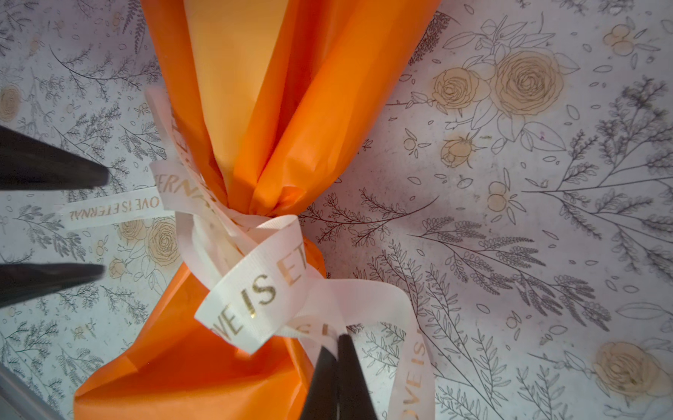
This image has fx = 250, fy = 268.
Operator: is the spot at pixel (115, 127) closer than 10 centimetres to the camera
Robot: No.
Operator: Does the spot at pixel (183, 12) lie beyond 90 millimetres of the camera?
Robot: Yes.
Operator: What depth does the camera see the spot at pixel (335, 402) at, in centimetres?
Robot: 6.6
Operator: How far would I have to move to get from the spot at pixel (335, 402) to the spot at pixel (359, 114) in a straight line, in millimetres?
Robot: 100
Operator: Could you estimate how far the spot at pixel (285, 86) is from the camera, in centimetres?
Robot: 12.3
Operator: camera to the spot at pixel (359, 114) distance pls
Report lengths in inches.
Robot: 4.5
